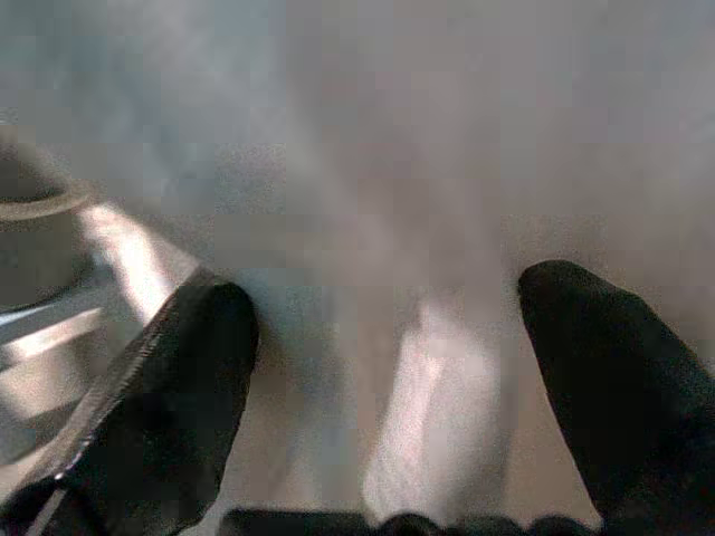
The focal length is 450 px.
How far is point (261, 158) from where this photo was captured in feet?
0.216

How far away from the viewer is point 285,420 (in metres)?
0.086

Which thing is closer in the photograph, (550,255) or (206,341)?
(206,341)

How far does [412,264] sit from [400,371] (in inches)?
0.89

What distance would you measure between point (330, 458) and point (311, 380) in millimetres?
21

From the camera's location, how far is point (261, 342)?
8.1cm

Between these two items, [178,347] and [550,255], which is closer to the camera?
[178,347]

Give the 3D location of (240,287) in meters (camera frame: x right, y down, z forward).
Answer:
(-0.020, 0.004, 0.077)

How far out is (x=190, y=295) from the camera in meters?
0.070

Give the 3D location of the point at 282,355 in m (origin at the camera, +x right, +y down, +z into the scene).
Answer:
(-0.013, 0.017, 0.083)

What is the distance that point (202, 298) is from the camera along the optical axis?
0.070 metres

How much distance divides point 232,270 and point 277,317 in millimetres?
11

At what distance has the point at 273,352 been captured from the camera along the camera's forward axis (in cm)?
8.2

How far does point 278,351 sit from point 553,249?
56 mm

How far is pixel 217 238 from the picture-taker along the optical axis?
0.074m

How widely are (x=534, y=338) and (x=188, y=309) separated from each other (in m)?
0.062

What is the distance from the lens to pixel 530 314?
3.36 inches

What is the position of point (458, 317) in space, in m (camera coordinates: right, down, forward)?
(0.020, 0.010, 0.087)

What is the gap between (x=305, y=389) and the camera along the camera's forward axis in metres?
0.085
